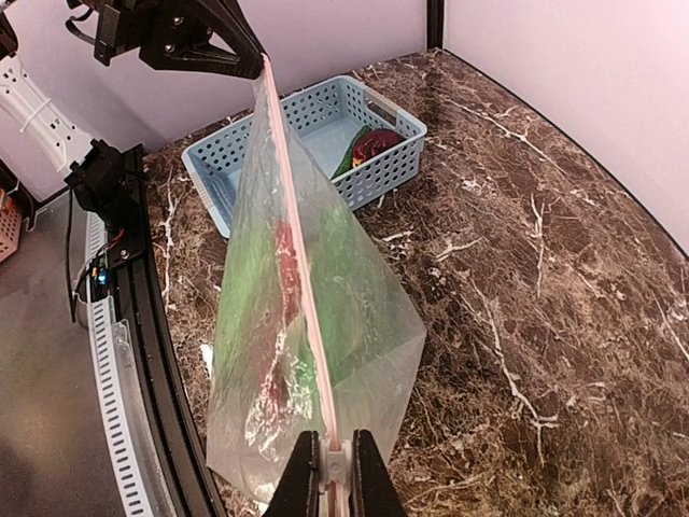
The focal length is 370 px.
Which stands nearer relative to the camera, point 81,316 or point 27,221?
point 81,316

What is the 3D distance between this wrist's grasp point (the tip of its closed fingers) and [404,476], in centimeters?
28.1

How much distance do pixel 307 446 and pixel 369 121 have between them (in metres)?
0.55

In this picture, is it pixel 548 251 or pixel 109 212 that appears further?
pixel 109 212

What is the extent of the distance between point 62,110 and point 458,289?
29.42 inches

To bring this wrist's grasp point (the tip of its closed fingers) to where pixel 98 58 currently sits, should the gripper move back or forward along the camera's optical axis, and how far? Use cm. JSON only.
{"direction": "forward", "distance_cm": 8.4}

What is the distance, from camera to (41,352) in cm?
43.1

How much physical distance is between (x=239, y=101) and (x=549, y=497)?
0.84 metres

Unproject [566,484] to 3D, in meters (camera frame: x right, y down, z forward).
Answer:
(0.239, 0.231, 0.279)

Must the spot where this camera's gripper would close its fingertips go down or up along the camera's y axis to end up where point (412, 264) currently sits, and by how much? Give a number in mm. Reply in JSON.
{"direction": "up", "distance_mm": 46}

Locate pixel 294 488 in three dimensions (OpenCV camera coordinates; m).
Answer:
(-0.008, 0.047, 0.065)

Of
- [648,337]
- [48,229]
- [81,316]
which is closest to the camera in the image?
[648,337]

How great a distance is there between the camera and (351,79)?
54.5cm

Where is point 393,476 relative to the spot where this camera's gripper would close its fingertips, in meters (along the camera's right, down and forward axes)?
(0.057, 0.160, 0.223)

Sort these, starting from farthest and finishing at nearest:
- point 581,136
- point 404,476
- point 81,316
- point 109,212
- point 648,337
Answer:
point 581,136 → point 109,212 → point 81,316 → point 648,337 → point 404,476

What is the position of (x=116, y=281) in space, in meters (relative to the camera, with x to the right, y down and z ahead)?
(-0.328, 0.033, 0.490)

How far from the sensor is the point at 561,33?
463 mm

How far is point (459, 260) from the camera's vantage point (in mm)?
439

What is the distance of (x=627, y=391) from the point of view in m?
0.32

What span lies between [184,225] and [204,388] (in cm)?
25.5

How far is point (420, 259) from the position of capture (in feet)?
1.47

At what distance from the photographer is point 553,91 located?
545 mm

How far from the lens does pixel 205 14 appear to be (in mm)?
173

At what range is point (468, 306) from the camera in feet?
1.33

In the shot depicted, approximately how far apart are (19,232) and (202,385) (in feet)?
1.91

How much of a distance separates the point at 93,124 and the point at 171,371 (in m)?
0.52

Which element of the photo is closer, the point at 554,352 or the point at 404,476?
the point at 404,476
